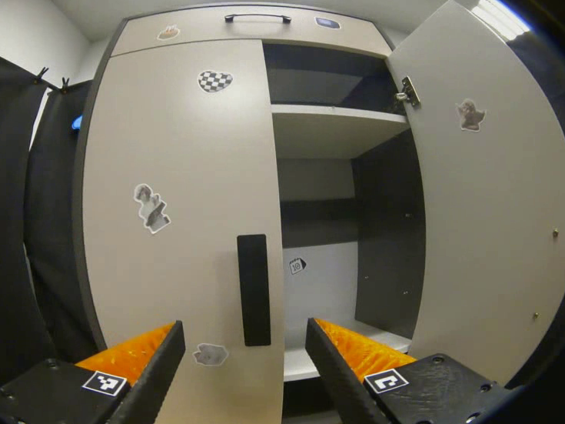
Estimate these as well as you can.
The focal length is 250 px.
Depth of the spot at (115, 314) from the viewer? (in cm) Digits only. 9.4
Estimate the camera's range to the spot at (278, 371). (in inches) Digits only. 4.3
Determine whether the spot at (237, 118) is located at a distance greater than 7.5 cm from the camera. yes
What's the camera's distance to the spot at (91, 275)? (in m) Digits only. 0.093
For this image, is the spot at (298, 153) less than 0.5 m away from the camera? yes
